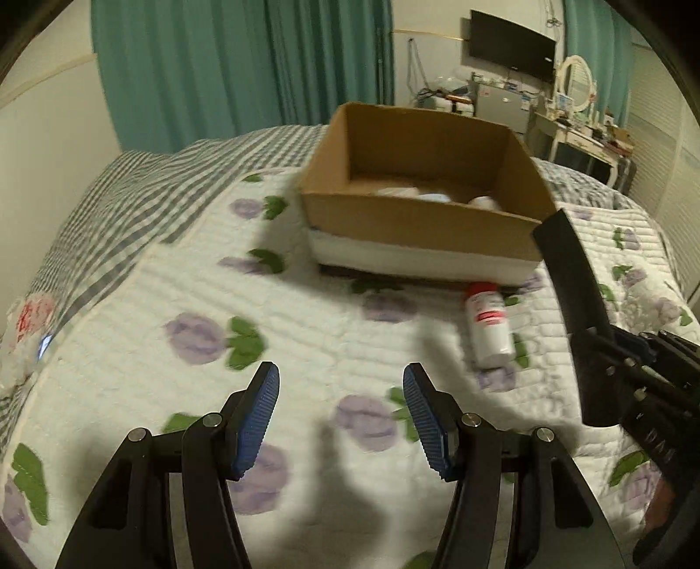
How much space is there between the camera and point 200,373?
0.15 metres

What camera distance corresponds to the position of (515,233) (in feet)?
0.56

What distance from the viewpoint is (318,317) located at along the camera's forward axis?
0.717 feet

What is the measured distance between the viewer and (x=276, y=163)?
368 millimetres

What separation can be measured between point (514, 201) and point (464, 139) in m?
0.10

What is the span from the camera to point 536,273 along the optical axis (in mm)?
242

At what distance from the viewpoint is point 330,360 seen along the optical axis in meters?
0.20

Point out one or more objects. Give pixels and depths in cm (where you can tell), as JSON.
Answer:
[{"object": "wall television", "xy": [512, 49]}, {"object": "cluttered dresser", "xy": [582, 131]}, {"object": "box", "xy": [419, 219], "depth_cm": 18.2}, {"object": "red cap", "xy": [481, 289], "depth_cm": 22.7}, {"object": "grey checked cover", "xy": [130, 197], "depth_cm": 26.3}]

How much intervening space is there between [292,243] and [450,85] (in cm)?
176.9

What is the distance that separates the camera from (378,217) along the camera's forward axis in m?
0.19

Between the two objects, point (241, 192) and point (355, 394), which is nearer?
point (355, 394)

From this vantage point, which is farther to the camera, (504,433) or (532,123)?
(532,123)

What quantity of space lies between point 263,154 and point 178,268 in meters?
0.30

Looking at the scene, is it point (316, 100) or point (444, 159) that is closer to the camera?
point (444, 159)

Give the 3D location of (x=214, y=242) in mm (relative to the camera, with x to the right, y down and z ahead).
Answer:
(-126, -58, 247)

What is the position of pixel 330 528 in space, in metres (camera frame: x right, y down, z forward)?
(-0.005, 0.125, 0.107)

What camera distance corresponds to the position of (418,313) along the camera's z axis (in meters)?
0.24

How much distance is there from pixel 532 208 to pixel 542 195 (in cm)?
2.2
